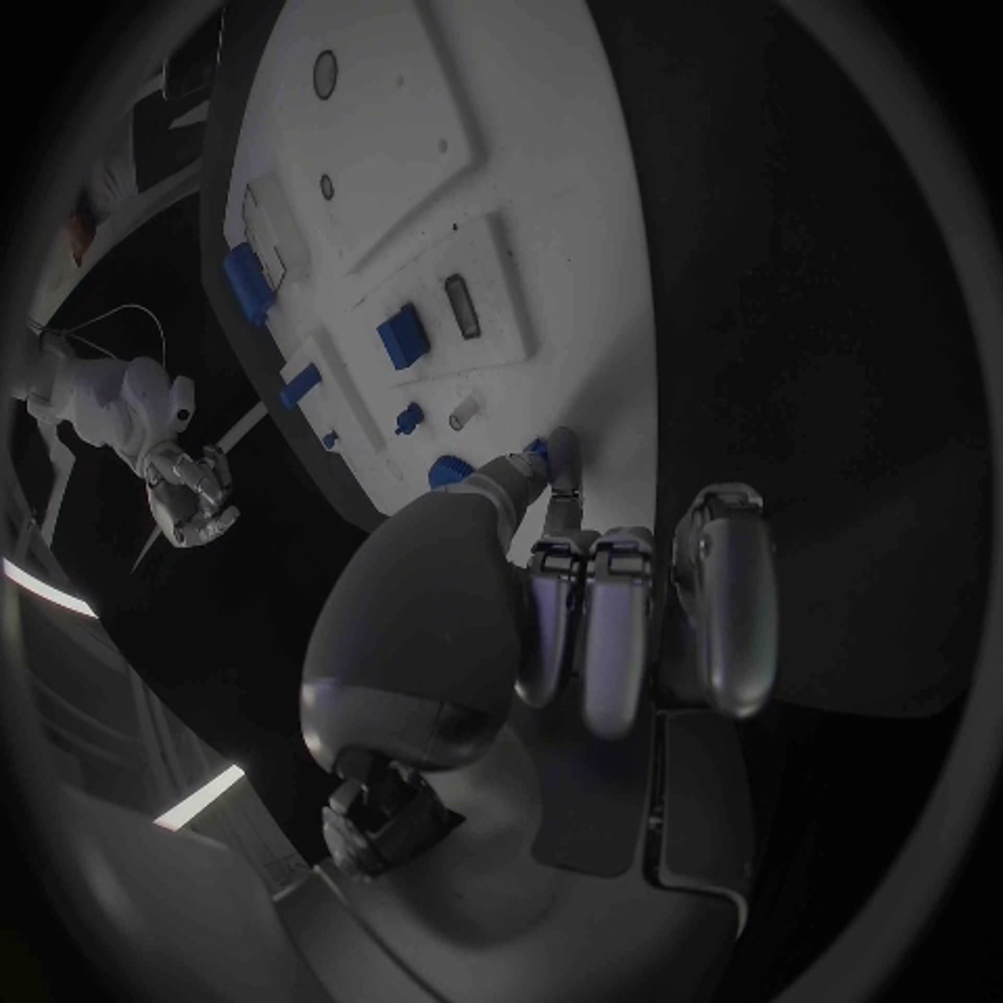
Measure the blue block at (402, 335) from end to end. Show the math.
Real span ≈ 2.0 cm
Opposite edges: (394, 316), (413, 359)
Span in the image = √((413 - 394)² + (359 - 316)²) = 47 px
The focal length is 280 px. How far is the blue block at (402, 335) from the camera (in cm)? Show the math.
Distance = focal length × real span / span in the image = 280 × 2.0 / 47 = 11.9 cm
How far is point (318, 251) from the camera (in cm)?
14.0
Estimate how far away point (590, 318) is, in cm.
9.8
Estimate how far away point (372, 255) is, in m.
0.122
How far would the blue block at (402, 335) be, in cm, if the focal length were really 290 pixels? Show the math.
Distance = focal length × real span / span in the image = 290 × 2.0 / 47 = 12.3 cm
